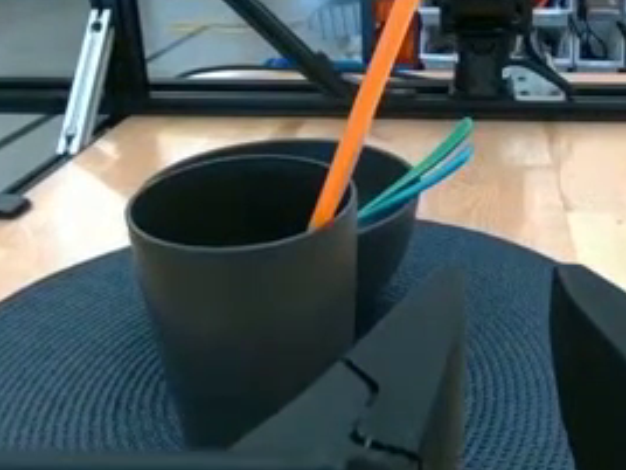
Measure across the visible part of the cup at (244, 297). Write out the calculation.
Physical span ≈ 6.6 cm
Edge pixels: (151, 315), (353, 277)
Span in the image = √((353 - 151)² + (315 - 277)²) = 206 px
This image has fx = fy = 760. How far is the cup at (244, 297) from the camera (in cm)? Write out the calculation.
Depth = focal length × physical span / span in the image = 760 × 6.6 / 206 = 24.3 cm
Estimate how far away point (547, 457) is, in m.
0.322
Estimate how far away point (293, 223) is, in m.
0.296
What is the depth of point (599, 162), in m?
0.642
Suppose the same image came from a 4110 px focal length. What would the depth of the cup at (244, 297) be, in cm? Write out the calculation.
Depth = focal length × physical span / span in the image = 4110 × 6.6 / 206 = 131.7 cm
